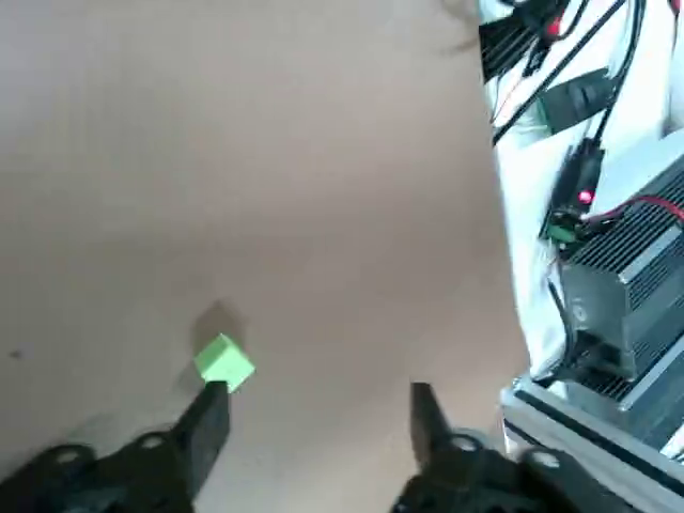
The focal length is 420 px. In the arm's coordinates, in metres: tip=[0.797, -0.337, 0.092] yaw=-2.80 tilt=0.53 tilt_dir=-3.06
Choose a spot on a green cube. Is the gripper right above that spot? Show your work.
Green cube: pixel (224, 361)
Going straight down, the gripper lands at: (256, 321)
Error right in the picture ≈ -0.024 m
Error up in the picture ≈ -0.006 m
Picture right, in the arm's axes = (cos(yaw), sin(yaw)) = (cos(-2.80), sin(-2.80)) = (-0.942, -0.335)
Picture up, in the arm's axes = (-sin(yaw), cos(yaw)) = (0.335, -0.942)
Move = error right · picture right + error up · picture up = -0.024 · (-0.942, -0.335) + (-0.006) · (0.335, -0.942) = (0.021, 0.014) m
Target = tip + move = (0.797, -0.337) + (0.021, 0.014) = (0.818, -0.323) m
Length of the move = √(0.021² + 0.014²) = 0.025 m
Lined up (within 0.02 m)? 0.025 ≥ 0.02, so no
